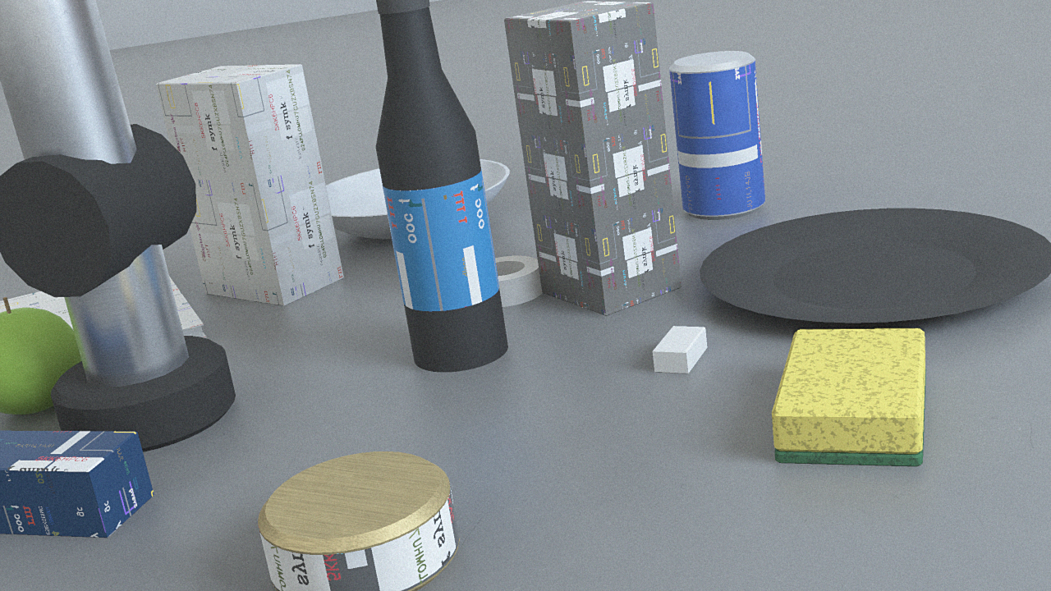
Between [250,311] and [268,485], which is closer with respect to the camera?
[268,485]

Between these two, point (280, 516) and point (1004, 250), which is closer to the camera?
point (280, 516)

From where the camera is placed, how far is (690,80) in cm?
93.0

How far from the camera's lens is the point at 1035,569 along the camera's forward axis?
1.562 ft

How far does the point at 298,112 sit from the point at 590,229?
25.6 centimetres

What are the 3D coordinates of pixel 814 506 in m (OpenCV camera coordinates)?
(0.128, 0.093, 0.541)

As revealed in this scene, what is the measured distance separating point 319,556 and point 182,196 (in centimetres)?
28.8

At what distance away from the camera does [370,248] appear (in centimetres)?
102.3

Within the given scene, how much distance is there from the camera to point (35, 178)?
2.127 feet

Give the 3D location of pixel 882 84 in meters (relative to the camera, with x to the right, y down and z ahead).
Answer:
(0.395, -0.233, 1.356)

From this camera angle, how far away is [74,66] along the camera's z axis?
2.123 feet

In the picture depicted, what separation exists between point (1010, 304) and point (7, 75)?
22.77 inches

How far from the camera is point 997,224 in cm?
82.2

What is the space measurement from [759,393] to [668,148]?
0.590 meters

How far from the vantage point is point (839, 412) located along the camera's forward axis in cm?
56.5

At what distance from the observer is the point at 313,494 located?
0.541 metres

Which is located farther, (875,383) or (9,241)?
(9,241)

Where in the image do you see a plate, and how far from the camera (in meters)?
(878, 265), 0.807 meters
